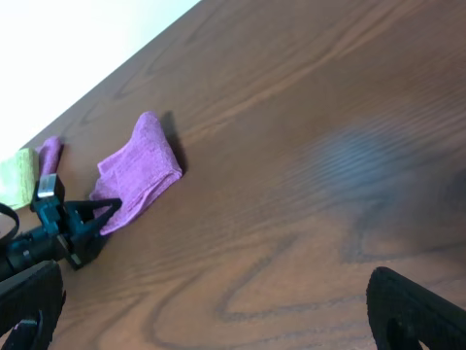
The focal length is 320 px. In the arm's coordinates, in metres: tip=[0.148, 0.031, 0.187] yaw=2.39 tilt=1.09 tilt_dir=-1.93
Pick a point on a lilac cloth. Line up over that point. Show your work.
Lilac cloth: at (139, 171)
Spot straight below the gripper: (372, 330)
Offset right in the picture: about -0.257 m
Offset up in the picture: about 0.212 m
Picture right, in the arm's axes = (cos(yaw), sin(yaw)) = (cos(2.39), sin(2.39)) = (-0.731, 0.683)
Picture up, in the arm's axes = (-sin(yaw), cos(yaw)) = (-0.683, -0.731)
Move = offset right * picture right + offset up * picture up = -0.257 * (-0.731, 0.683) + 0.212 * (-0.683, -0.731) = (0.043, -0.331) m
Goal = tip + move = (0.148, 0.031) + (0.043, -0.331) = (0.191, -0.300) m
Distance to move = sqrt(0.043^2 + (-0.331)^2) = 0.334 m
Lined up before moving (within 0.02 m)? 0.334 >= 0.02, so no
